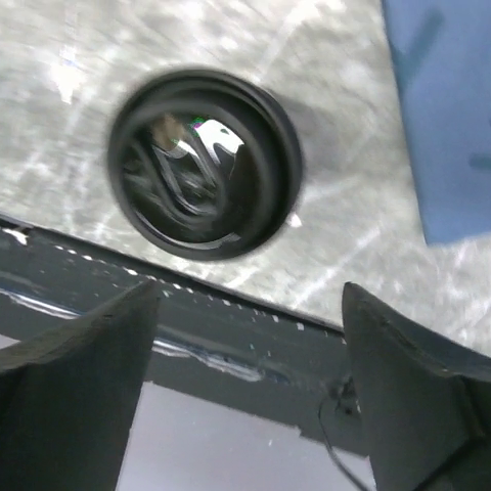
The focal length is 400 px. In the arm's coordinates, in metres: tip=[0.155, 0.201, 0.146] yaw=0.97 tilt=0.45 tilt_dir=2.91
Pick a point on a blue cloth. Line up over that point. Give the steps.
Blue cloth: pixel (487, 69)
Where the gripper would land: (267, 243)
Offset right in the picture ~ 0.105 m
Offset up in the picture ~ 0.071 m
Picture right, in the arm's axes = (cos(yaw), sin(yaw)) = (cos(0.97), sin(0.97)) = (0.565, 0.825)
Picture up, in the arm's axes = (-sin(yaw), cos(yaw)) = (-0.825, 0.565)
Move = offset right * picture right + offset up * picture up = 0.105 * (0.565, 0.825) + 0.071 * (-0.825, 0.565) = (0.001, 0.127) m
New position = tip + move = (0.155, 0.201) + (0.001, 0.127) = (0.156, 0.328) m
Length of the move = sqrt(0.001**2 + 0.127**2) = 0.127 m
Lined up already (within 0.02 m)? 0.127 >= 0.02, so no
